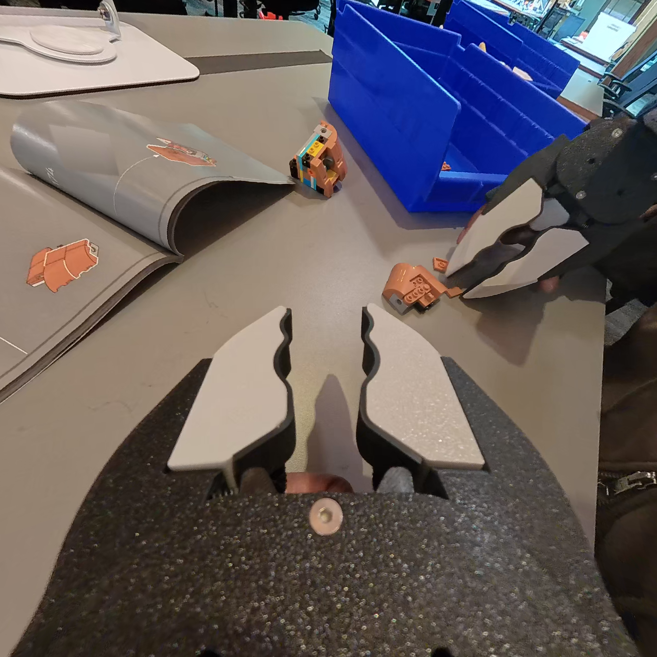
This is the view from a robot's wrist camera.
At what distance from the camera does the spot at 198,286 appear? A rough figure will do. 8in
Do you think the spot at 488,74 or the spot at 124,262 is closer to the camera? the spot at 124,262
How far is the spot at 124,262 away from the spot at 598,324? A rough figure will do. 17in
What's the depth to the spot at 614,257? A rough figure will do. 12in
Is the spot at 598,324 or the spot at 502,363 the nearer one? the spot at 502,363
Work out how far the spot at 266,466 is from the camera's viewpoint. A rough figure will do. 3in
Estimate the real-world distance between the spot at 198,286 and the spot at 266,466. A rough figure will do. 6in
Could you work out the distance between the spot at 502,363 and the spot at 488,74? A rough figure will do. 17in
